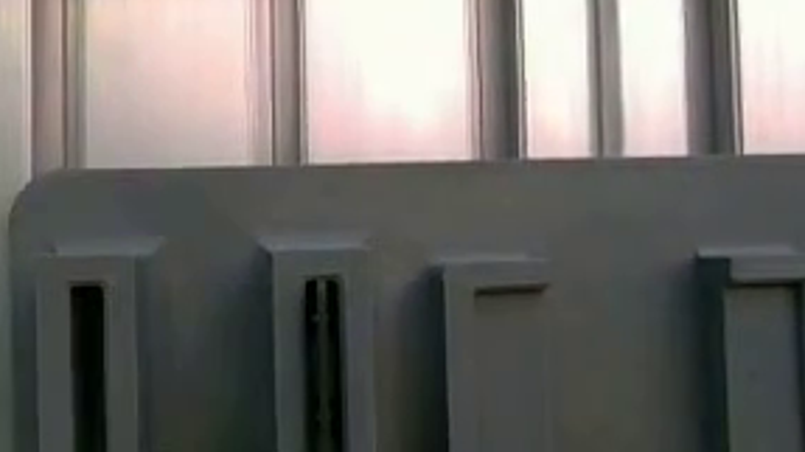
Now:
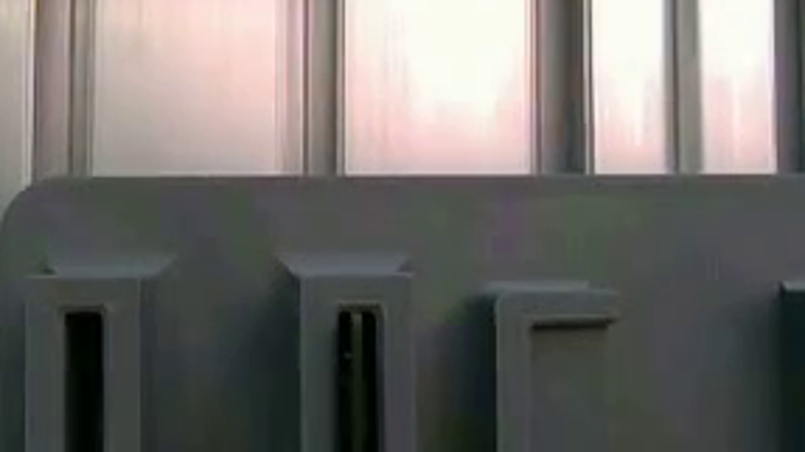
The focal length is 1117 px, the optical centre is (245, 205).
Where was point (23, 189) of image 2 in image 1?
[28, 181]
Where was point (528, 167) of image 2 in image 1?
[471, 153]
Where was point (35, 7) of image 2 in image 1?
[32, 20]
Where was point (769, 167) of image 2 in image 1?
[682, 149]
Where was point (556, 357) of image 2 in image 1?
[497, 318]
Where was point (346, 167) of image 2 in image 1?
[309, 157]
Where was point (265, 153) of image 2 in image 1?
[237, 145]
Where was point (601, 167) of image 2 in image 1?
[533, 152]
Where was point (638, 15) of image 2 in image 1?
[565, 17]
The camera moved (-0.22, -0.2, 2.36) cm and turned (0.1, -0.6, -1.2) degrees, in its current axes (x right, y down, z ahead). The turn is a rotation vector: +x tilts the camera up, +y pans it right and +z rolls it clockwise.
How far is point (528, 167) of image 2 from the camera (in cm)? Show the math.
Same point in image 1: (471, 153)
Lens distortion: small
With the camera's turn undone = (471, 153) rotated by (-0.1, 0.6, 1.2) degrees = (484, 160)
Shift in x = 484 − 528 = -44 px
Pixels from centre = 484 − 245 = 239 px
Depth = (focal length × move right − pixels from centre × move ahead) / shift = (1117 × (-0.22) − 239 × 2.36) / (-44) = (-245.74 − 564.04) / (-44) = -809.78 / (-44) = 18.4 cm
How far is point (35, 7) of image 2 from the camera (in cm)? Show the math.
Same point in image 1: (32, 20)
Lens distortion: small
With the camera's turn undone = (32, 20) rotated by (-0.1, 0.6, 1.2) degrees = (48, 18)
Shift in x = 48 − 35 = 13 px
Pixels from centre = 48 − 245 = -197 px
Depth = (focal length × move right − pixels from centre × move ahead) / shift = (1117 × (-0.22) − (-197) × 2.36) / 13 = (-245.74 − (-464.92)) / 13 = 219.18 / 13 = 16.9 cm
